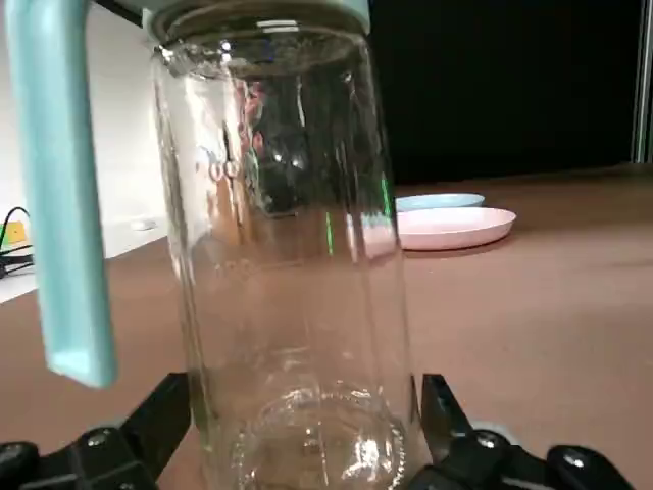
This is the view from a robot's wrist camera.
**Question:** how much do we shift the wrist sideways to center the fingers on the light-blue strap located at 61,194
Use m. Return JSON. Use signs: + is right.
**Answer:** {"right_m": -0.040}

